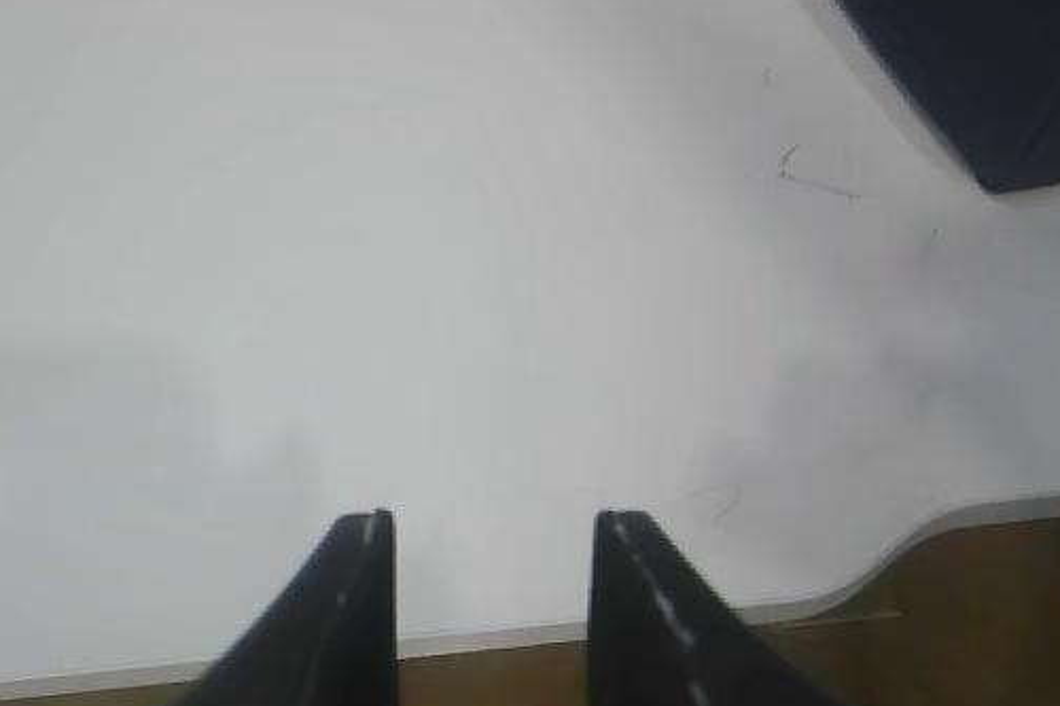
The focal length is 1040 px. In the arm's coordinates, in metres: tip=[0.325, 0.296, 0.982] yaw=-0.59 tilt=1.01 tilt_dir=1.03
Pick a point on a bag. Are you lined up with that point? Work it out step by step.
Bag: at (1001, 11)
Where the gripper would land if it went straight down: below the image
Gap right in the image ≈ 0.149 m
Gap up in the image ≈ 0.224 m
Image right, in the arm's axes = (cos(yaw), sin(yaw)) = (cos(-0.59), sin(-0.59)) = (0.831, -0.556)
Image up, in the arm's axes = (-sin(yaw), cos(yaw)) = (0.556, 0.831)
Move = gap right × image right + gap up × image up = 0.149 × (0.831, -0.556) + 0.224 × (0.556, 0.831) = (0.248, 0.103) m
Goal = tip + move = (0.325, 0.296) + (0.248, 0.103) = (0.573, 0.399) m
Length of the move = √(0.248² + 0.103²) = 0.269 m
Lined up (within 0.02 m)? 0.269 ≥ 0.02, so no
